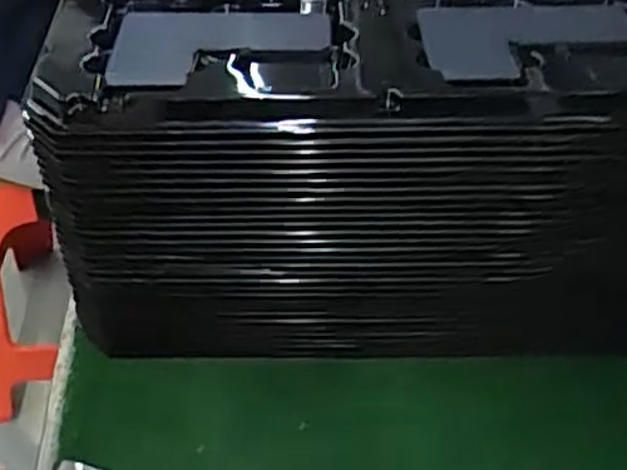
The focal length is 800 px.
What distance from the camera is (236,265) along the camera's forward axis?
14.85 inches

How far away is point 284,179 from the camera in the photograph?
33.9cm

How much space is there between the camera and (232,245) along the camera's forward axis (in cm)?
36.8

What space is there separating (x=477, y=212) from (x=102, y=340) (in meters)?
0.198

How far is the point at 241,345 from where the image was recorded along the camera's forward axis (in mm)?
413

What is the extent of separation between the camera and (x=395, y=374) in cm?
41.6

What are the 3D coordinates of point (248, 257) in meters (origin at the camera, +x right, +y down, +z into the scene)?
(-0.031, 0.011, 0.375)

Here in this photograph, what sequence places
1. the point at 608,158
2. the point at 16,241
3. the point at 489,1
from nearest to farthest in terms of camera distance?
the point at 608,158
the point at 489,1
the point at 16,241

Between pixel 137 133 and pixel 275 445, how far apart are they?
16.8 centimetres

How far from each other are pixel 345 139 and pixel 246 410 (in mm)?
154

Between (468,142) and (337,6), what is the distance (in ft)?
0.312

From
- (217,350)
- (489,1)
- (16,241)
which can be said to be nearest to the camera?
(489,1)

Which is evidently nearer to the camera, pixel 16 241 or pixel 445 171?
pixel 445 171

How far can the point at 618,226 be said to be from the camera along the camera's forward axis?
1.191ft

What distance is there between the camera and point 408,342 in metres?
0.419

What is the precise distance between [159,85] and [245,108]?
0.041m

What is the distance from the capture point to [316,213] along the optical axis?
0.358m

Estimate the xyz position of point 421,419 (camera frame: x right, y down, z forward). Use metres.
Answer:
(0.053, 0.090, 0.398)

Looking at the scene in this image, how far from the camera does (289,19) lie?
36.4 centimetres

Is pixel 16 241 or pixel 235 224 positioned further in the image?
pixel 16 241

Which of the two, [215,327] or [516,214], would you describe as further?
[215,327]

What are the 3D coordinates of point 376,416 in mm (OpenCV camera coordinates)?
(31, 89, 398)

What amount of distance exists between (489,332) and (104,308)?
0.639ft
